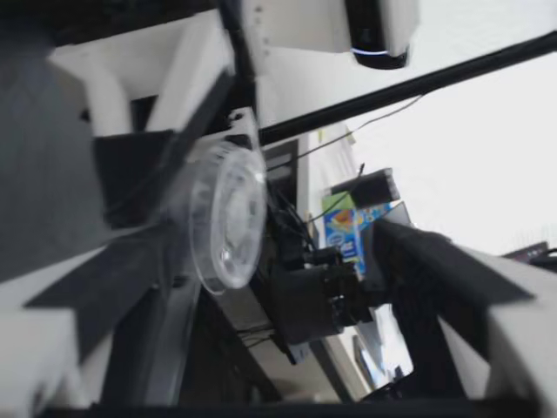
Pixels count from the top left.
Give the depth of the spot at (269, 137) relative to the camera.
a. 135 cm
b. 73 cm
Answer:
b. 73 cm
Could you work out the distance between the spot at (269, 137) and the spot at (385, 102)?
a. 8 cm
b. 16 cm
c. 69 cm
d. 33 cm
Answer:
b. 16 cm
distance from camera to the spot at (385, 102)?
a. 145 cm
b. 68 cm
Answer:
b. 68 cm
